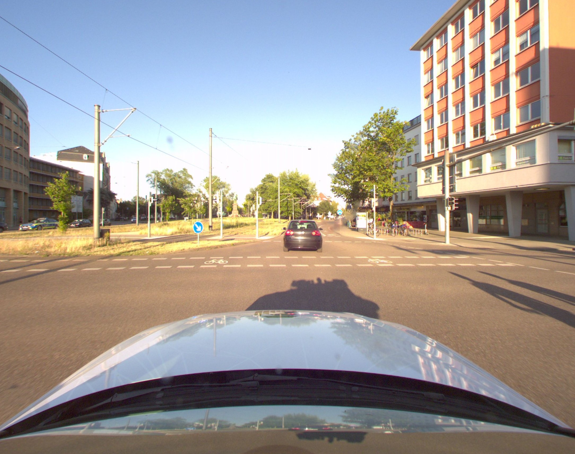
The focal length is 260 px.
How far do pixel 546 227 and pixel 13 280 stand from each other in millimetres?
36404

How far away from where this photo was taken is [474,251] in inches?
523

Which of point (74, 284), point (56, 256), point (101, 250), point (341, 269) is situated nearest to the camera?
point (74, 284)

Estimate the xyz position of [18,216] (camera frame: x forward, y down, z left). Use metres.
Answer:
(47.32, -2.07, 52.97)

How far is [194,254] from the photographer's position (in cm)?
1032

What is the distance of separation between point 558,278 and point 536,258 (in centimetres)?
512

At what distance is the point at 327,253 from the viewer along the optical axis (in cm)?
1119

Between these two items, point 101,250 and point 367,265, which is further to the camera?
point 101,250

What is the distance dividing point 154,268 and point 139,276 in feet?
3.20

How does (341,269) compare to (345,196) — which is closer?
(341,269)

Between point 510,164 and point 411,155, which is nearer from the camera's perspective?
point 510,164

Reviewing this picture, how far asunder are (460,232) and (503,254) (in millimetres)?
18820

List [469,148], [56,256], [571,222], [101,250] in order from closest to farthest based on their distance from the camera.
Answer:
1. [56,256]
2. [101,250]
3. [571,222]
4. [469,148]

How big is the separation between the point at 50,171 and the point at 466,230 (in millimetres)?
94019

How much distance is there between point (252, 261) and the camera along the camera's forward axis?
8.61 metres

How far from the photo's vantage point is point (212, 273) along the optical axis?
21.9 feet

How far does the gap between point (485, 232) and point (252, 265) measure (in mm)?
29896

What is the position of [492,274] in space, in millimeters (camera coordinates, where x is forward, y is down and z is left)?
(7420, 1245, -5513)

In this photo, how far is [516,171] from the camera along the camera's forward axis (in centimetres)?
2103

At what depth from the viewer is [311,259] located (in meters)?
9.39

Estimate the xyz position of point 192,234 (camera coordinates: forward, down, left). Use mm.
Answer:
(21764, 657, 8239)

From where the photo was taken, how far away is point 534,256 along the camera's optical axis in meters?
11.9

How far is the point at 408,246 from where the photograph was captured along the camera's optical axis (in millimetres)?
15061
